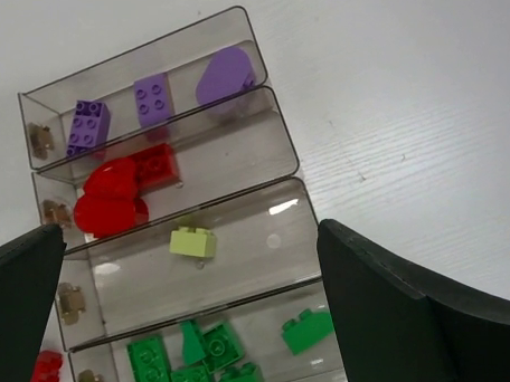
**If we only count the gripper's forward direction, how far is the purple brick seen at (153, 103) from the fingertips?**
245 mm.

**If we only count the gripper's forward direction, how far is the yellow-green brick seen at (194, 242) from the fingertips?**
116 mm.

**Could you work out how far sideways the hand has to go to line up with the purple brick seen at (153, 103)?**
42 mm left.

